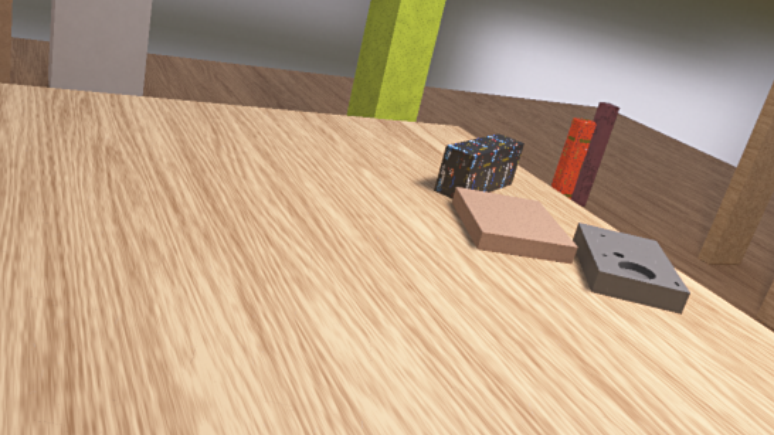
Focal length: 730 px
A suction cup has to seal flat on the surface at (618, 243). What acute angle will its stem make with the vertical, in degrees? 0
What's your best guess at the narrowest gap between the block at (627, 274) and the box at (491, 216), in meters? 0.013
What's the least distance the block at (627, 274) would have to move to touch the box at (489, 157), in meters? 0.156
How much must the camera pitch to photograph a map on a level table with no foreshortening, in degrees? 69
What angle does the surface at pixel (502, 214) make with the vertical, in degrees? 90
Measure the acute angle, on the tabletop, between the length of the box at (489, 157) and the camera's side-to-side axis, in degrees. 55
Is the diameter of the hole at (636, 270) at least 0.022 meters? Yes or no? Yes
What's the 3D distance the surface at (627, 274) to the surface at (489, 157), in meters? 0.288
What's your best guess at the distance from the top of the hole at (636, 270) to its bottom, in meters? 0.010
